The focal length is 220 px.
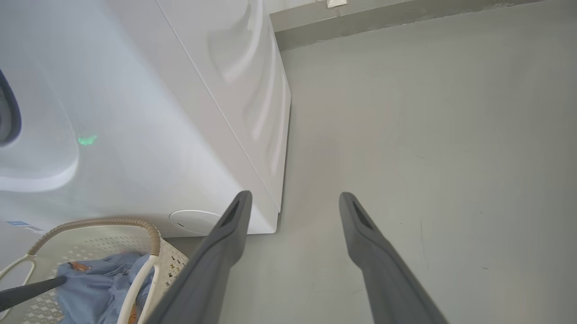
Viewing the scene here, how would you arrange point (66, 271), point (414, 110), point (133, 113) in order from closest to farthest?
point (133, 113) → point (66, 271) → point (414, 110)

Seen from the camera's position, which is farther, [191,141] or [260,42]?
[260,42]

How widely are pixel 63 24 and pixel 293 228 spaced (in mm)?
363

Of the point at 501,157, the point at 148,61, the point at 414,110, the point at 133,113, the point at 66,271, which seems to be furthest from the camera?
the point at 414,110

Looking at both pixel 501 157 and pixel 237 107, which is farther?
pixel 501 157

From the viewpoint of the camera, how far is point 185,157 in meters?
0.221

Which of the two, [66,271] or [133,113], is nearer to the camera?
[133,113]

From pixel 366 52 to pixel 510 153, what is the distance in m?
0.479

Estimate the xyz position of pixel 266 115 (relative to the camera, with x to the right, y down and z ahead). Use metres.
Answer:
(-0.037, -0.081, 0.384)

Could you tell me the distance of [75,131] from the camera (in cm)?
20.0

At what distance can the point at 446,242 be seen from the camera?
314 millimetres

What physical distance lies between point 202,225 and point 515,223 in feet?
1.514

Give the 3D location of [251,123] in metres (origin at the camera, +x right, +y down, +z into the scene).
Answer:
(-0.051, -0.054, 0.313)

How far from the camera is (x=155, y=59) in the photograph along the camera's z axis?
155 mm

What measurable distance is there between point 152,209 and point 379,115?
478 millimetres

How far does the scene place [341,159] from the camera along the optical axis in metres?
0.457

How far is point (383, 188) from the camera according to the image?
39.2 cm

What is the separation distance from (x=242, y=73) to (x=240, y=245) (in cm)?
26.5

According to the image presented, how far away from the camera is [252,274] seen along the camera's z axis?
1.184 feet

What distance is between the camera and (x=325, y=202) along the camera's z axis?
0.406 meters

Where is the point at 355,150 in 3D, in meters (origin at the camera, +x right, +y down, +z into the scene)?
(0.140, -0.025, 0.462)

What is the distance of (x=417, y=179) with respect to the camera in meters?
0.386

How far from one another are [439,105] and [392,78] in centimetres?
14.9
